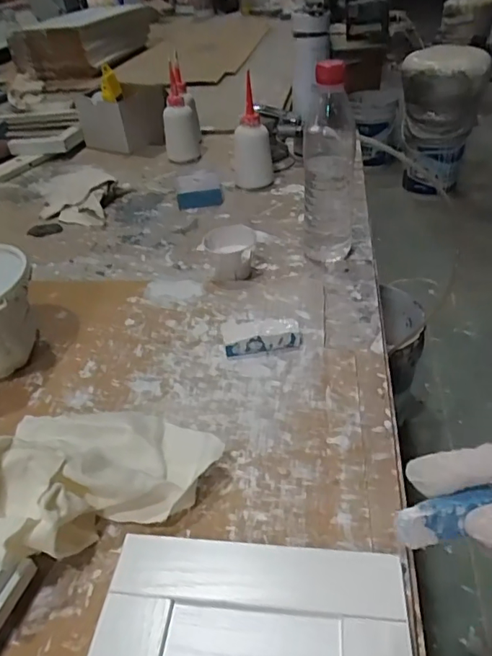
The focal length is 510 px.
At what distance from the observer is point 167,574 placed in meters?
0.32

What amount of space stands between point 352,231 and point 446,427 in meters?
0.87

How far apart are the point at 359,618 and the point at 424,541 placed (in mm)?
58

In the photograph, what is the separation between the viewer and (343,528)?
13.66 inches

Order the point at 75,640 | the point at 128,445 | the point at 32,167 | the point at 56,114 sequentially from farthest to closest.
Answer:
the point at 56,114 → the point at 32,167 → the point at 128,445 → the point at 75,640

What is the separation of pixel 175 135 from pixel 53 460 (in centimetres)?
72.6

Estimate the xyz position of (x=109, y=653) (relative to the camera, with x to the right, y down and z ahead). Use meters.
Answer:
(-0.078, 0.185, 0.289)

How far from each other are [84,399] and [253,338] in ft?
0.55

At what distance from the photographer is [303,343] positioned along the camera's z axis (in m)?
0.50

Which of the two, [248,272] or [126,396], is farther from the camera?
[248,272]

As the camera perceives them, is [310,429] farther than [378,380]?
No

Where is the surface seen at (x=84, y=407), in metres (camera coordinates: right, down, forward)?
(-0.145, 0.071, 0.455)

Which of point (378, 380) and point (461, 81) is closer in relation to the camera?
point (378, 380)

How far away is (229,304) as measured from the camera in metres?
0.56

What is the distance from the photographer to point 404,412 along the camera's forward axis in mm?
1421

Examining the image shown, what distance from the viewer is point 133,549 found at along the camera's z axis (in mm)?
328

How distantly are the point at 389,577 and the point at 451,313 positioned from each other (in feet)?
5.20

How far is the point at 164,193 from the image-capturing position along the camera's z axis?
0.84m

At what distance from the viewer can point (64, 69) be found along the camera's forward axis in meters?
1.58

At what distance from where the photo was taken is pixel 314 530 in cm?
34.7

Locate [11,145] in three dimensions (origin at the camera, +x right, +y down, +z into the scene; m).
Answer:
(-0.467, -0.364, 1.009)

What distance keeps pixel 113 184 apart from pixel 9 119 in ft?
1.82

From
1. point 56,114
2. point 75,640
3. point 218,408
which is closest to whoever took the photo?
point 75,640
